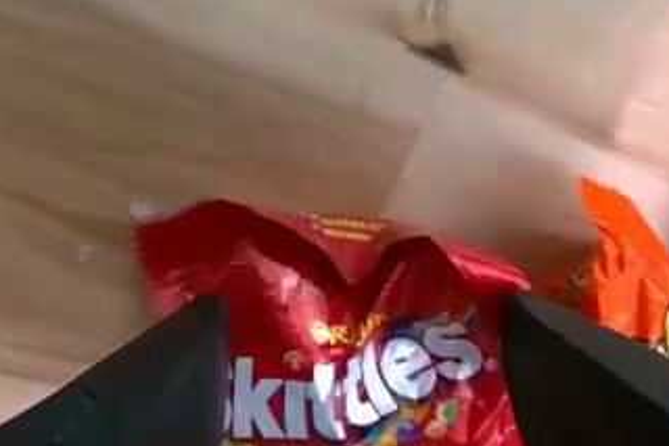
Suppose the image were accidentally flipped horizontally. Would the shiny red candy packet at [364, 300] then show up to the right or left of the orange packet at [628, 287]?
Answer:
Right.
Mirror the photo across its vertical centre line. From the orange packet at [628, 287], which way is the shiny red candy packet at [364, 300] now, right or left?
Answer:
Right.
